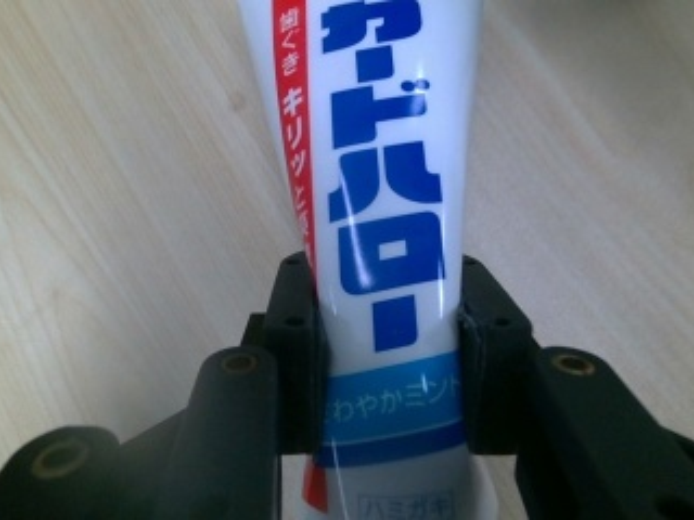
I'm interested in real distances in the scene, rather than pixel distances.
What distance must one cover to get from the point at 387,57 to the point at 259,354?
5.4 cm

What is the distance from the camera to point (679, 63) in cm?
13.3

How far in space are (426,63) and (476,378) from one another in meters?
0.054

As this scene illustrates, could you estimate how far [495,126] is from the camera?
0.137m

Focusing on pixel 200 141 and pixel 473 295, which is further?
pixel 200 141

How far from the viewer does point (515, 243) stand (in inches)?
5.28

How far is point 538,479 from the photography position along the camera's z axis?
0.070 m

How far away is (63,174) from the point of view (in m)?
0.149

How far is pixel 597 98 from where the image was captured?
5.29 inches

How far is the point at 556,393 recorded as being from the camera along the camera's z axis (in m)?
0.065

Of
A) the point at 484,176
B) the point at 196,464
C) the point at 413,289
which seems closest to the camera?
the point at 196,464

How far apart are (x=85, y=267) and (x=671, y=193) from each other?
0.570ft

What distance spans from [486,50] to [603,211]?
0.057 metres

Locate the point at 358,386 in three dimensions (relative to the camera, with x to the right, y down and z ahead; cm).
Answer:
(0.2, 2.2, 8.3)

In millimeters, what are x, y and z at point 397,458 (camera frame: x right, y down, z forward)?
(9, 35, 82)

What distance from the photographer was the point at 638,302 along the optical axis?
0.130 metres

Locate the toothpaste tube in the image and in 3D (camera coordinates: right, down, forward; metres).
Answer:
[380, 204], at (0.006, -0.010, 0.083)

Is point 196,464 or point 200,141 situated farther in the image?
point 200,141
